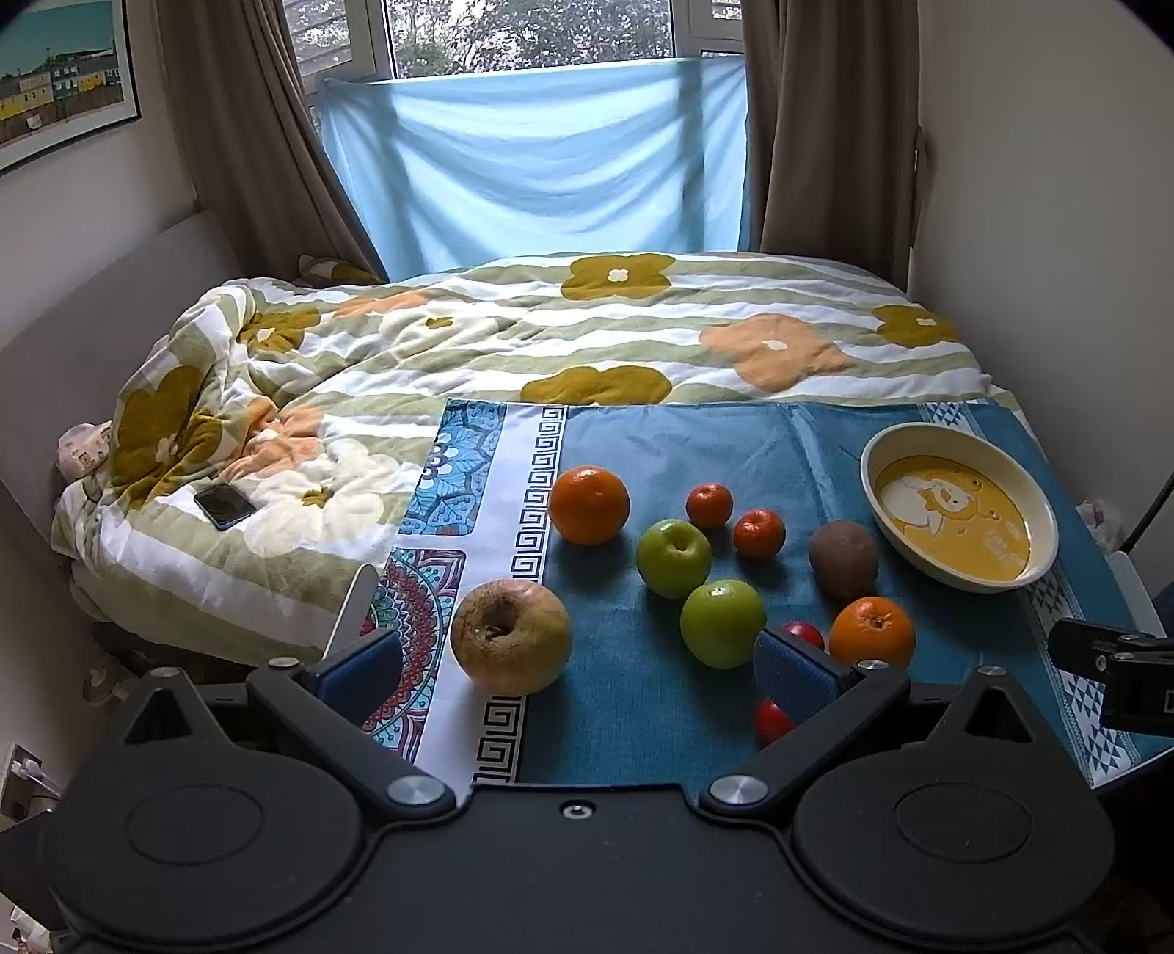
Measured against the pale apple, the phone falls to the left in the image.
Pushing the phone to the pale apple moves it, in depth from the camera, closer
